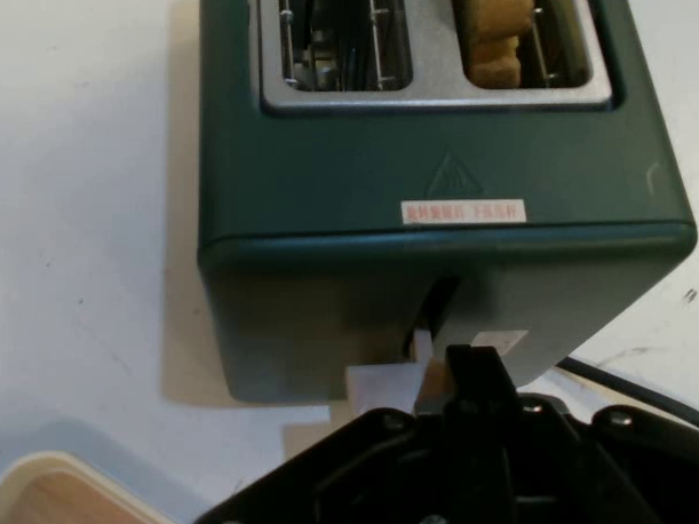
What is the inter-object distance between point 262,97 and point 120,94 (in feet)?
0.711

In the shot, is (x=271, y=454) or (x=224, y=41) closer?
(x=224, y=41)

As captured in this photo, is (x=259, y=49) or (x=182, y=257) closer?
(x=259, y=49)

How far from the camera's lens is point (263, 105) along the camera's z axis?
176 millimetres

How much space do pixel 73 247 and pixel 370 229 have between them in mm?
212

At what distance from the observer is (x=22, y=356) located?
0.307 meters

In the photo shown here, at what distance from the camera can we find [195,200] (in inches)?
13.52

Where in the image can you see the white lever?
[383,391]

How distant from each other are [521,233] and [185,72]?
0.261m

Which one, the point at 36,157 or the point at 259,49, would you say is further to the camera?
the point at 36,157

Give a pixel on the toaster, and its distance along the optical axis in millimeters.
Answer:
[441,220], 166 millimeters

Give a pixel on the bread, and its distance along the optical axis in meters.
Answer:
(498, 37), 0.184 meters

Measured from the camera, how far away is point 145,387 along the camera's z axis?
306 mm

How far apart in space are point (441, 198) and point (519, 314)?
0.058 m

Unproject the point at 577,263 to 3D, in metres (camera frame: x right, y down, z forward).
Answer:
(0.057, 0.000, 0.174)

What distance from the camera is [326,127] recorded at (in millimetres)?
175

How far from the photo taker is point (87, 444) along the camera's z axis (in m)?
0.294

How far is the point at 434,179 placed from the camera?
171 mm

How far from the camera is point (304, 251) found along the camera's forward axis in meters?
0.164

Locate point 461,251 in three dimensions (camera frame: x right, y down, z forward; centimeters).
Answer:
(2.7, -0.3, 16.6)
